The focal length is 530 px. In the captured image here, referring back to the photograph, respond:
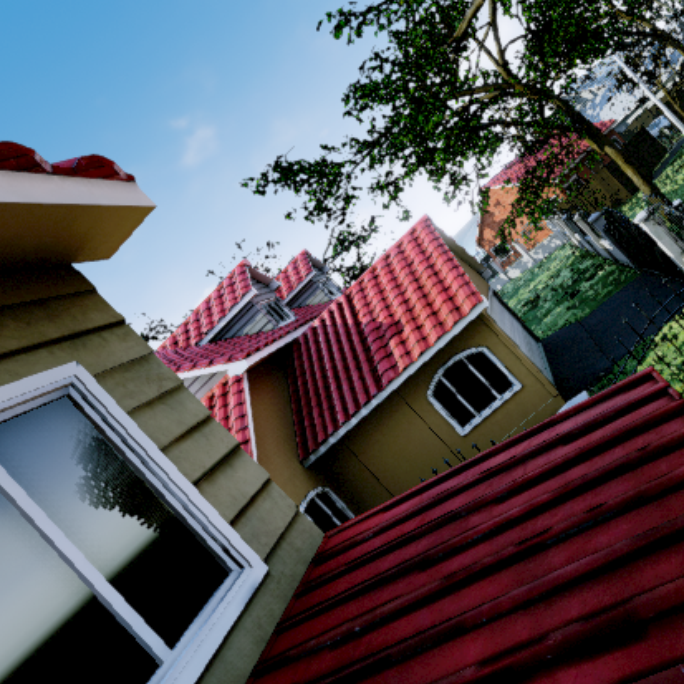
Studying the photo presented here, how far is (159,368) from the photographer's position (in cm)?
327

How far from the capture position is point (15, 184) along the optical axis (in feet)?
8.54

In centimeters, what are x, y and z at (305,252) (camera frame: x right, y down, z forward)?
(-156, -421, 2457)

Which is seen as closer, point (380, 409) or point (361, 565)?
point (361, 565)

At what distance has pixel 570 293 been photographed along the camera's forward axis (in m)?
22.2

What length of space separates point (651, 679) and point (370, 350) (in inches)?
515

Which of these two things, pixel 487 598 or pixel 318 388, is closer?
pixel 487 598

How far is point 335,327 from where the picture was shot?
16046 mm

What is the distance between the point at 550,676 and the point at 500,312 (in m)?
15.5

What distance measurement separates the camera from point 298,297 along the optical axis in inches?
956

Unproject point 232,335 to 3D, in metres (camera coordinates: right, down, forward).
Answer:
(-3.59, -0.33, 18.84)

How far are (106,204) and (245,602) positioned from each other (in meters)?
2.14

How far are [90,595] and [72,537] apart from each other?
0.24 m

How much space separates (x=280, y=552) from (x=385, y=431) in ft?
36.6

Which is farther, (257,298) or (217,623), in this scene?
(257,298)

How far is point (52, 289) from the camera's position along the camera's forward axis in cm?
308

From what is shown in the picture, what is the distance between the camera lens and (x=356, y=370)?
46.3ft

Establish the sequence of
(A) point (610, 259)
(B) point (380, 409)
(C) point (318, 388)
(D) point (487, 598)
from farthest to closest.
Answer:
(A) point (610, 259)
(C) point (318, 388)
(B) point (380, 409)
(D) point (487, 598)

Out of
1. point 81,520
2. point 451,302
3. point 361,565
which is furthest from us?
point 451,302

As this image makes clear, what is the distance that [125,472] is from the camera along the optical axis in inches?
106

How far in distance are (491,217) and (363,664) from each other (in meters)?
42.3

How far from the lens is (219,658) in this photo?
236 centimetres

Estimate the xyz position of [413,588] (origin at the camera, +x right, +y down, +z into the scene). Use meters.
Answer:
(0.30, 0.96, 2.18)
